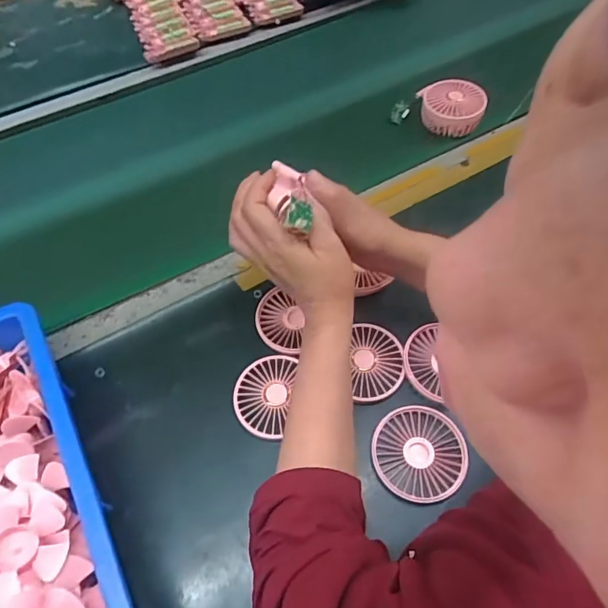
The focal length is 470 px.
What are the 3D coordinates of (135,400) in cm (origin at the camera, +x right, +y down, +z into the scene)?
(-17.8, 10.2, 49.9)

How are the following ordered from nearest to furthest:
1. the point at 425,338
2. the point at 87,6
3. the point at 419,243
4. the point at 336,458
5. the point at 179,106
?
1. the point at 336,458
2. the point at 419,243
3. the point at 425,338
4. the point at 179,106
5. the point at 87,6

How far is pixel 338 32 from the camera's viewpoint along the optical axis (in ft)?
2.745

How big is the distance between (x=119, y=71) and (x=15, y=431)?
0.644 meters

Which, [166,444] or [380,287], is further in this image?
[380,287]

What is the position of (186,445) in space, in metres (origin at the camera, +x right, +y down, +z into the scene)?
(-0.119, 0.143, 0.479)

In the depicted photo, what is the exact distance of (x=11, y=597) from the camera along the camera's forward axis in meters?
0.334

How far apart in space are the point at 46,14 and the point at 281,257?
92.3cm

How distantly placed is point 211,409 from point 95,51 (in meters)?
0.719

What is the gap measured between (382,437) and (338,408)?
10.0cm

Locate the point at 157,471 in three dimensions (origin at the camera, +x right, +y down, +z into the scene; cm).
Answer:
(-14.5, 16.6, 46.6)

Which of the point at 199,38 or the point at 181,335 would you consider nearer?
the point at 181,335

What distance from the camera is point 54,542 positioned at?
36.8 cm

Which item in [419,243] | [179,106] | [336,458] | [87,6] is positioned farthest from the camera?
[87,6]

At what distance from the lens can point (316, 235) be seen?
1.304ft

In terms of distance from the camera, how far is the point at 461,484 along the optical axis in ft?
1.446

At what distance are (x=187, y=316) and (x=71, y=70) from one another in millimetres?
566

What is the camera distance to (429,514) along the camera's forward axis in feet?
1.456

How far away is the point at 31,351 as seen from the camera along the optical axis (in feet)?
1.490

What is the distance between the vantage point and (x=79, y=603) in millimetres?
352

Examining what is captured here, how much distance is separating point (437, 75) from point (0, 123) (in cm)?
70.7

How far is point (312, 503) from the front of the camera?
359 millimetres

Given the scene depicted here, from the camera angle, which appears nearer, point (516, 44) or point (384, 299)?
point (384, 299)
